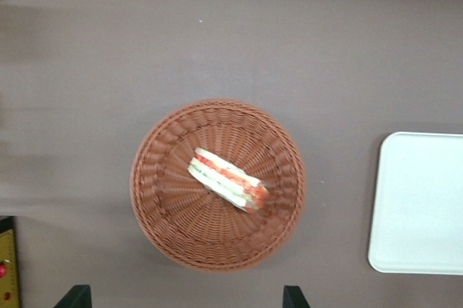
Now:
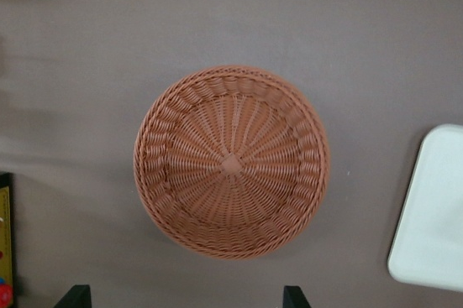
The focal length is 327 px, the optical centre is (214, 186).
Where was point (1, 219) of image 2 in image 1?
[7, 261]
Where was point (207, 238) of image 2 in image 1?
[205, 255]
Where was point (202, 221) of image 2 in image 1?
[198, 240]
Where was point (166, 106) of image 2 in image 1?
[156, 139]
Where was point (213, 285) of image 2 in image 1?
[214, 300]
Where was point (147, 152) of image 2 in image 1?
[142, 182]
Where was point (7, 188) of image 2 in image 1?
[10, 231]
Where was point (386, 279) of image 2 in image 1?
[368, 271]
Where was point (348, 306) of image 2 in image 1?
[339, 303]
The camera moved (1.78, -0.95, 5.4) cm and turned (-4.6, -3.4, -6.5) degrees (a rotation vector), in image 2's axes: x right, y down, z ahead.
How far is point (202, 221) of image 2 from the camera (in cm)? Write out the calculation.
In image 1: (198, 240)
Lens distortion: small
Without the rotation = (198, 240) rotated by (4.6, 3.4, 6.5) degrees = (213, 212)
Disparity in x = 213 − 202 = 11 px
Pixels from centre = 213 − 214 = -1 px
Depth = (focal length × move right − pixels from centre × move ahead) / disparity = (327 × 1.78 − (-1) × 5.4) / 11 = (582.06 − (-5.4)) / 11 = 587.46 / 11 = 53.4 cm
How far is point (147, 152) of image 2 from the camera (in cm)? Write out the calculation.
In image 1: (142, 182)
Lens distortion: small
Without the rotation = (142, 182) rotated by (4.6, 3.4, 6.5) degrees = (164, 149)
Disparity in x = 164 − 147 = 17 px
Pixels from centre = 164 − 214 = -50 px
Depth = (focal length × move right − pixels from centre × move ahead) / disparity = (327 × 1.78 − (-50) × 5.4) / 17 = (582.06 − (-270)) / 17 = 852.06 / 17 = 50.1 cm
